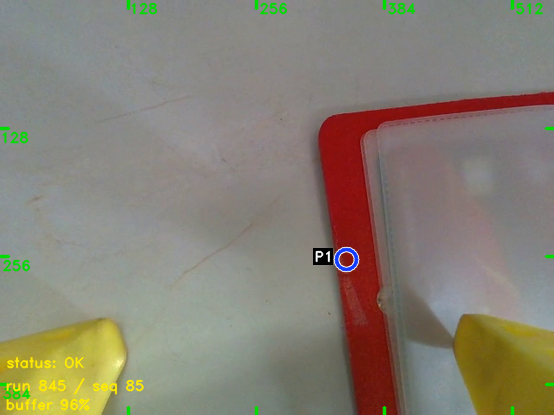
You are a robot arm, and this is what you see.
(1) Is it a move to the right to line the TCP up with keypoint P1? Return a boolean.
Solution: true
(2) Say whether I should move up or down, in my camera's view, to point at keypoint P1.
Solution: Should be up.
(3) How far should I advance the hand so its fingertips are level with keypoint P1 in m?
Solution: It's 0.014 metres.
